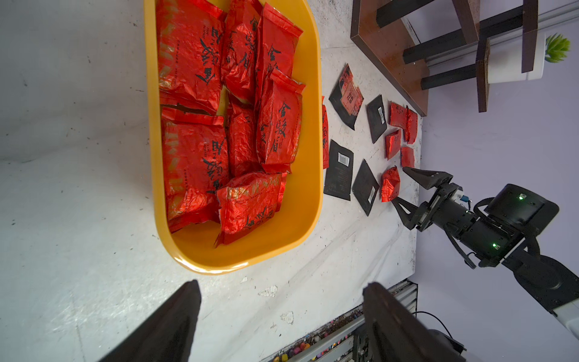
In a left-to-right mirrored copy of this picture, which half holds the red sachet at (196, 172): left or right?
Right.
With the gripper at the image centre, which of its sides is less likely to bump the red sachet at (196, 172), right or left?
Right.
